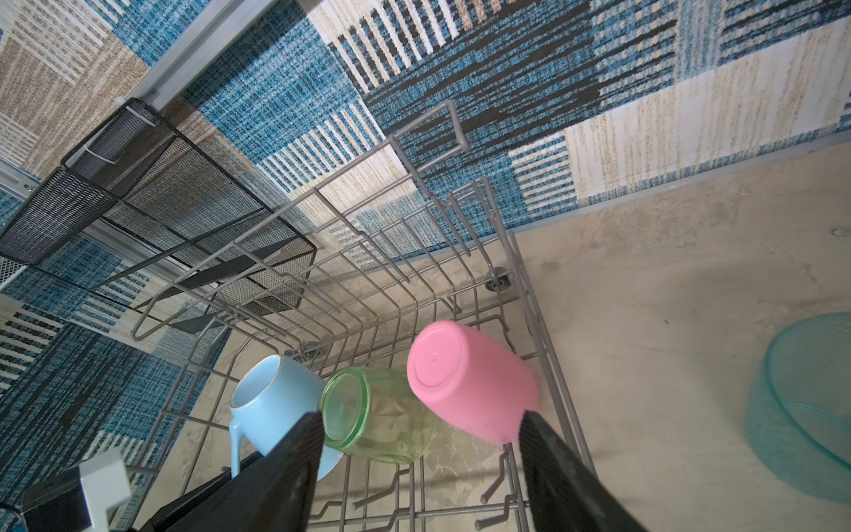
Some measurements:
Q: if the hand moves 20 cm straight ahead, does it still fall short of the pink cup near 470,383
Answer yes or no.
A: no
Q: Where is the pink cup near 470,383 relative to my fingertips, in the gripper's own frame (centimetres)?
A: It's 3.6 cm right, 7.3 cm down and 8.6 cm forward in the gripper's frame.
